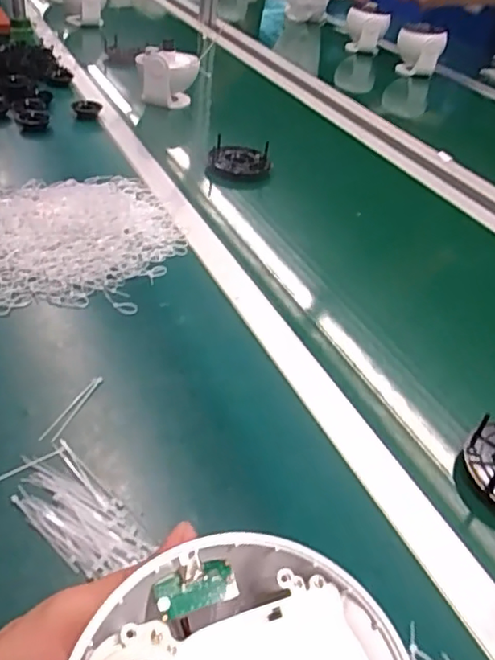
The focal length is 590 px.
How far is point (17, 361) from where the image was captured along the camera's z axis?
0.539 metres

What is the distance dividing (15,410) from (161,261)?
0.854 feet

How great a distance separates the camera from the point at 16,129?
0.930m

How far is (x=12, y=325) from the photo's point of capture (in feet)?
1.889

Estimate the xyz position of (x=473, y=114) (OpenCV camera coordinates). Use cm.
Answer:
(57.2, -54.8, 149.7)

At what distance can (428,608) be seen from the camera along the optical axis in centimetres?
40.0

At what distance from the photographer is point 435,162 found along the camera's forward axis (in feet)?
3.405

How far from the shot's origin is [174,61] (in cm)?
105.7

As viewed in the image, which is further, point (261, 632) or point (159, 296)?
point (159, 296)

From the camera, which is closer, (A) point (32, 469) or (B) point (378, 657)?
(B) point (378, 657)

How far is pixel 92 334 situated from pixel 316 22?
165.3cm

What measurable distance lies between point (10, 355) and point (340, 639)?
16.92 inches

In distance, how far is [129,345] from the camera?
561 millimetres

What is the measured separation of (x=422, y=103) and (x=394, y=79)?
0.097 metres

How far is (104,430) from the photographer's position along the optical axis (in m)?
0.485

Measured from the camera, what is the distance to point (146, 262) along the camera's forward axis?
67.6 centimetres

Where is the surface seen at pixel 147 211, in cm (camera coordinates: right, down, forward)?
(-13.0, -15.5, 75.3)

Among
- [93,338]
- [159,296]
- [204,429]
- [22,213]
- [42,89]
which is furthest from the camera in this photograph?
[42,89]

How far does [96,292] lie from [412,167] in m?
0.633

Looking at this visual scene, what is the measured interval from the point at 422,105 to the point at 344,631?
1.551 m

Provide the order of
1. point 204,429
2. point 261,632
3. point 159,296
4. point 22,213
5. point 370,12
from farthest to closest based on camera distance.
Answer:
point 370,12
point 22,213
point 159,296
point 204,429
point 261,632

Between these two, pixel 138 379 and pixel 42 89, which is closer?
pixel 138 379

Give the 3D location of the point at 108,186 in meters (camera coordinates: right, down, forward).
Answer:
(-0.195, -0.201, 0.806)
